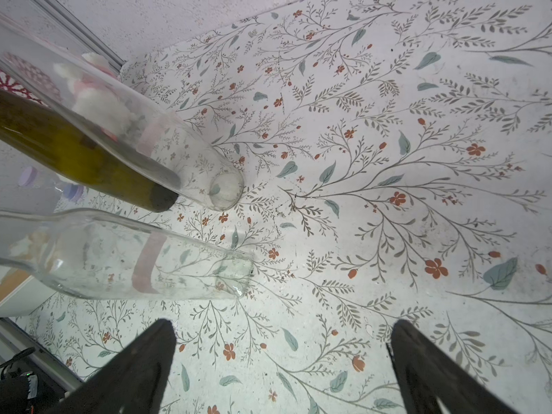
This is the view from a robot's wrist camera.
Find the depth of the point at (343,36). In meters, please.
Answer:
0.380 m.
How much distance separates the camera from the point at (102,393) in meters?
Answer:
0.063 m.
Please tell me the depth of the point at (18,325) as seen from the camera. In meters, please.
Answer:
0.529 m.
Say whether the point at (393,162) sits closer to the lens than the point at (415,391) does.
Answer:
Nope.
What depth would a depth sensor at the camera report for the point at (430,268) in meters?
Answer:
0.232 m.
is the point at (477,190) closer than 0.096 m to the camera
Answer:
Nope.
